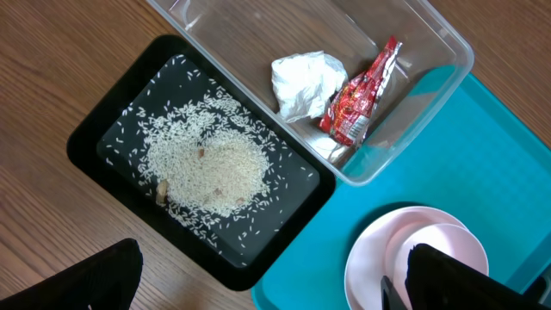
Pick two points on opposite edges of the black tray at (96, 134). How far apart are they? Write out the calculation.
Actual size ≈ 27.5 cm
Edge pixels: (113, 88), (289, 242)
Apparent size = √((289 − 113)² + (242 − 88)²) = 234 px
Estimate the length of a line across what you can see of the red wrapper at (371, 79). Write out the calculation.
Actual size ≈ 13.3 cm
Edge pixels: (335, 140), (395, 41)
Apparent size = √((395 − 335)² + (140 − 41)²) = 116 px
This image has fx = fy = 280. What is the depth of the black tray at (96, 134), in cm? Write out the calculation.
Depth = focal length × actual size ÷ apparent size = 280 × 27.5 ÷ 234 = 32.9 cm
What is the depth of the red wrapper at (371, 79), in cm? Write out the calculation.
Depth = focal length × actual size ÷ apparent size = 280 × 13.3 ÷ 116 = 32.1 cm
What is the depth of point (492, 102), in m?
0.367
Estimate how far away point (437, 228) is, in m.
0.362
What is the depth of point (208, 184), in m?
0.356
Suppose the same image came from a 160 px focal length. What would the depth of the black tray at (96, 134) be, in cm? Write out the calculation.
Depth = focal length × actual size ÷ apparent size = 160 × 27.5 ÷ 234 = 18.8 cm
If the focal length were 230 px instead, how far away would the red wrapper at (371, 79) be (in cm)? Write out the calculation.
Depth = focal length × actual size ÷ apparent size = 230 × 13.3 ÷ 116 = 26.4 cm
